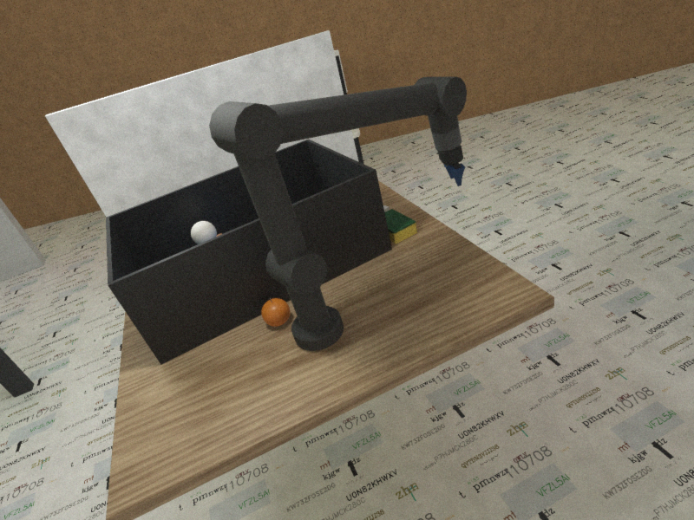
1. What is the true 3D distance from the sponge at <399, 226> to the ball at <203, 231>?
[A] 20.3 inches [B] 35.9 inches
A
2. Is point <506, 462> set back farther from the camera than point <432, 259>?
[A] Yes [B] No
A
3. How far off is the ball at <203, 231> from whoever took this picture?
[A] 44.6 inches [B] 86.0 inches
A
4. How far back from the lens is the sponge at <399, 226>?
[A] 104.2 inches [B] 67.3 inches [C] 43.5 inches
C
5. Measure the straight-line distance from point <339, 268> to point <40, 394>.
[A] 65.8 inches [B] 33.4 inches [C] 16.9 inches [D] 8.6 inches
A
